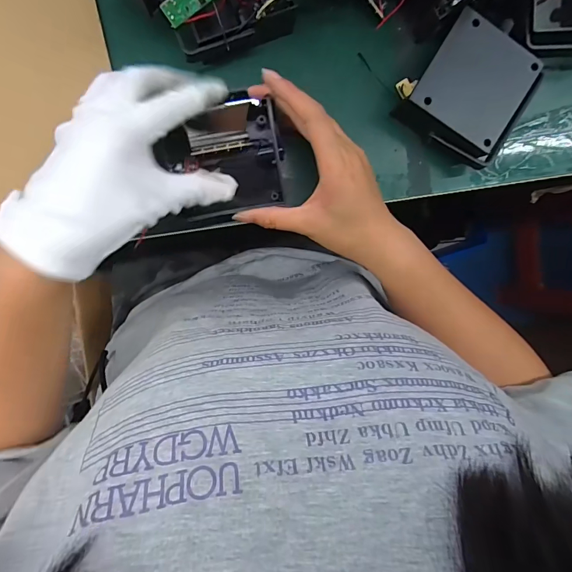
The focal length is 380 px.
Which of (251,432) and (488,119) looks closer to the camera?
(251,432)

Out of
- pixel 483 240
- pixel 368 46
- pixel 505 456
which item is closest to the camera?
pixel 505 456

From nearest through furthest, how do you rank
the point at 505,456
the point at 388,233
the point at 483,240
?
the point at 505,456 < the point at 388,233 < the point at 483,240

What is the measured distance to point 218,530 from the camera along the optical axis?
174mm

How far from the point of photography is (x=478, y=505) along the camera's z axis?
17.5 cm

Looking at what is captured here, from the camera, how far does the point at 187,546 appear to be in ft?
0.552

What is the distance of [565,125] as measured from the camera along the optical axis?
346mm

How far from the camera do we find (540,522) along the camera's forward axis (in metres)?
0.172

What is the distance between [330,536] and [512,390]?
9.05 inches

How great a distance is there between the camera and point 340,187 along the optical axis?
268mm

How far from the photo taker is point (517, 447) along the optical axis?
201 mm

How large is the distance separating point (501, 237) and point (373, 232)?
36.78 inches

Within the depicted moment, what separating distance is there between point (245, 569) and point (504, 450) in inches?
5.34

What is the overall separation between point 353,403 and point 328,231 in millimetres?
131

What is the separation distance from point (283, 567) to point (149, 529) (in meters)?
0.061

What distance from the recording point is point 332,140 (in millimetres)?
255

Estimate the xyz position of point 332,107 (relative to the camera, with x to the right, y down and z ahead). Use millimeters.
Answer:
(42, -160, 336)

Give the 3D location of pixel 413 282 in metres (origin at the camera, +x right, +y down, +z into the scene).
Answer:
(0.102, -0.003, 0.311)

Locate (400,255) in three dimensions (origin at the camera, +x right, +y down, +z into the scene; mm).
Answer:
(88, -24, 297)

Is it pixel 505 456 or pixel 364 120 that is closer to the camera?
pixel 505 456

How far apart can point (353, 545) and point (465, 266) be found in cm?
110.7

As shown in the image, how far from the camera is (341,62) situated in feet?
1.061

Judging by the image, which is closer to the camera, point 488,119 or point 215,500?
point 215,500
